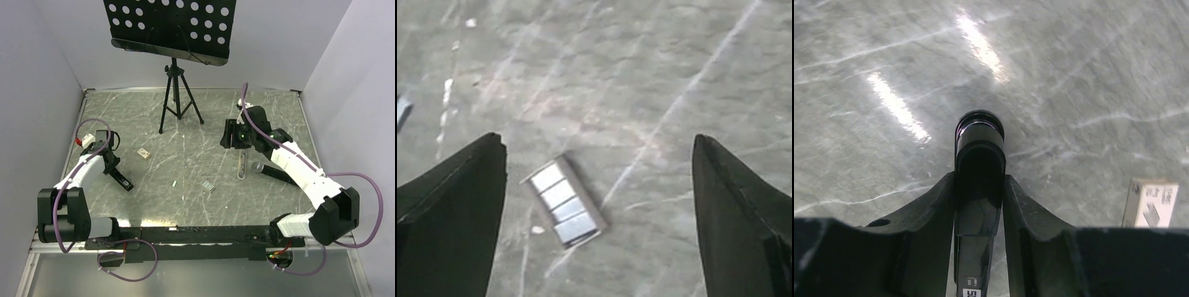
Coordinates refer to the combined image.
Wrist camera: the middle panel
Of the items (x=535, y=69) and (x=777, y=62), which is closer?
(x=777, y=62)

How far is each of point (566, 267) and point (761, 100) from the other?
16.8cm

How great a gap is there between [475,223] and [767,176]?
22.6 cm

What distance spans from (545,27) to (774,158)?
15.7 cm

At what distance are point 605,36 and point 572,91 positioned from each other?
0.134 ft

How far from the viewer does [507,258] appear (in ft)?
1.279

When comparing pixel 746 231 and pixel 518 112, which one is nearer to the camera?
pixel 746 231

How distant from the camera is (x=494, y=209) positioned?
0.455 ft

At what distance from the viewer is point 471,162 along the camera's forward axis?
0.120 m

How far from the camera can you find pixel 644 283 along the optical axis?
0.355 m

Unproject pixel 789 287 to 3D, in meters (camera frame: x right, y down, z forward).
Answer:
(0.023, 0.016, 0.066)

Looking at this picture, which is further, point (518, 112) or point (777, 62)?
point (518, 112)

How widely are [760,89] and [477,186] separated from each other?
0.216 m

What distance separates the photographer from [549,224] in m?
0.371

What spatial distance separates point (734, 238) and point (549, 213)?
0.910ft

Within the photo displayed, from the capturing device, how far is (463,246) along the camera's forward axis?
0.372 feet

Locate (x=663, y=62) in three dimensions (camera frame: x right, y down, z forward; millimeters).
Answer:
(40, -50, 317)

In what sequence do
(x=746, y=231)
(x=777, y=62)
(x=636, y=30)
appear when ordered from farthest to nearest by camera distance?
(x=636, y=30) > (x=777, y=62) > (x=746, y=231)

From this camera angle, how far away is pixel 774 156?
307mm

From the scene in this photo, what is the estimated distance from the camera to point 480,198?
4.95 inches

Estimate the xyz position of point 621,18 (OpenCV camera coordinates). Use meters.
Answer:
(0.016, -0.076, 0.320)

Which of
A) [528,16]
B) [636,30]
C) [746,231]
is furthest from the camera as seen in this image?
[528,16]

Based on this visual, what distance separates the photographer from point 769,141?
0.305m
